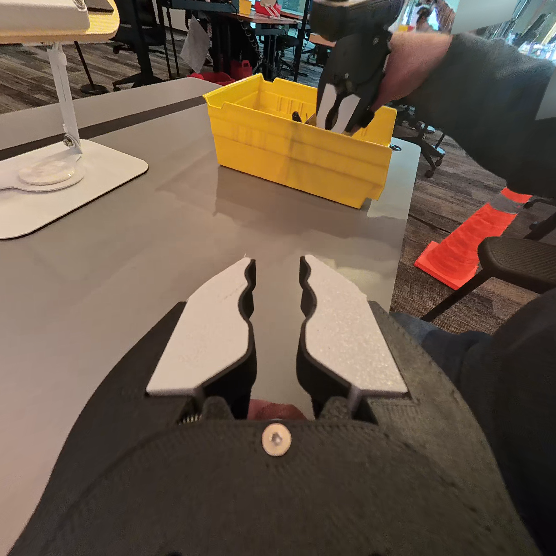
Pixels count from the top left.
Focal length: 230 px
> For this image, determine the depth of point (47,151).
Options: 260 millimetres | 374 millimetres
374 millimetres
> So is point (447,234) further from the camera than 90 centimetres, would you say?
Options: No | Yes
Yes
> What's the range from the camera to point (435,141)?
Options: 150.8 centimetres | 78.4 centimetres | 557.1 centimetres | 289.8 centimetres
289.8 centimetres
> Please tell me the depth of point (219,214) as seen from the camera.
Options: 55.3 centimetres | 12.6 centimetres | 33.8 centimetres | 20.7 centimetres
33.8 centimetres
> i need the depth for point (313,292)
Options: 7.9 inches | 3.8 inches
3.8 inches
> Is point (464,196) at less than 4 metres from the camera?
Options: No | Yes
Yes
